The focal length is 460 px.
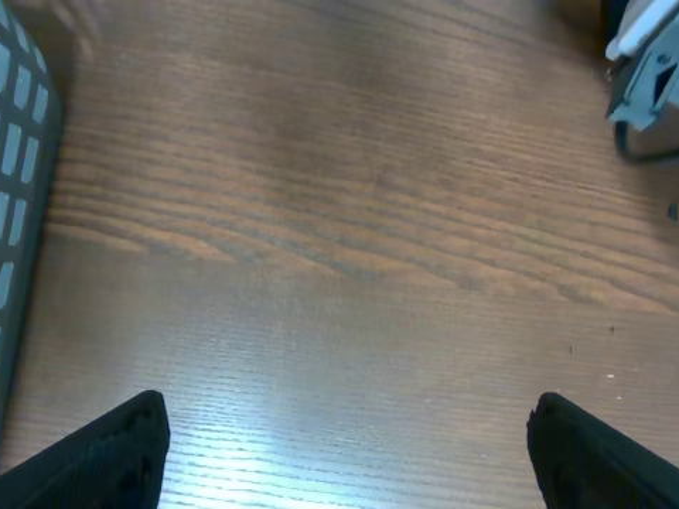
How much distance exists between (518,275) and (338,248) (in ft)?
0.45

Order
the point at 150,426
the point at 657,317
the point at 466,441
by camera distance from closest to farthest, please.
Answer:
the point at 150,426
the point at 466,441
the point at 657,317

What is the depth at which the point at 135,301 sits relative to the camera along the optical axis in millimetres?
314

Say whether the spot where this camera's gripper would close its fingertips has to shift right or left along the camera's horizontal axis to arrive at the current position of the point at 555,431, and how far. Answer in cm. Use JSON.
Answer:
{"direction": "right", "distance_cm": 4.0}

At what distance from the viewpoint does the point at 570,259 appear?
0.35 m

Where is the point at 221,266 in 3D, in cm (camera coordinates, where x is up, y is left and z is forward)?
(-0.8, 8.2, 32.2)

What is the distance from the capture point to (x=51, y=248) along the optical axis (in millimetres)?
311

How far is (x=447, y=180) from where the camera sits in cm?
34.5

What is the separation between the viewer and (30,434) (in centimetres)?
30.1

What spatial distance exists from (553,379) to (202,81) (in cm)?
34.0

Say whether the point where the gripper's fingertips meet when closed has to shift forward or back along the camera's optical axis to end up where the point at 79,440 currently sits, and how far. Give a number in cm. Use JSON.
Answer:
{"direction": "back", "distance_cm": 2.3}

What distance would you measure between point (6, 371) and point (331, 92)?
283 mm

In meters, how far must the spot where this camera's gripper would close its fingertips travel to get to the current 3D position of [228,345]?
0.24

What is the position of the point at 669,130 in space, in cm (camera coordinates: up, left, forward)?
(10.1, -27.0, 36.8)

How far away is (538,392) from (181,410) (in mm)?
258

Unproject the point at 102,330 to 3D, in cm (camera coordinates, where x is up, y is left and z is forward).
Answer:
(-5.1, 16.0, 31.1)

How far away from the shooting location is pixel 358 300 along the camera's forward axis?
0.33 meters

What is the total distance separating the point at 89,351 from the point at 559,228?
0.35m

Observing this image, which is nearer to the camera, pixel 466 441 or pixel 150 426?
pixel 150 426

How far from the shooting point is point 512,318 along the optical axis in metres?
0.34

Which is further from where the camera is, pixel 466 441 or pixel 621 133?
pixel 621 133

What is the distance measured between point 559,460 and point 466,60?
334mm

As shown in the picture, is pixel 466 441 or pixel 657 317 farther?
pixel 657 317

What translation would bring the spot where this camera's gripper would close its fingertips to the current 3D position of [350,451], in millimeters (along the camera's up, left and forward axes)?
(-105, -7, 227)

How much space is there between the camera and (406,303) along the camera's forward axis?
1.098 feet

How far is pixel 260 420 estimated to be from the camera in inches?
12.51

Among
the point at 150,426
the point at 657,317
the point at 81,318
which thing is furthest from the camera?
the point at 657,317
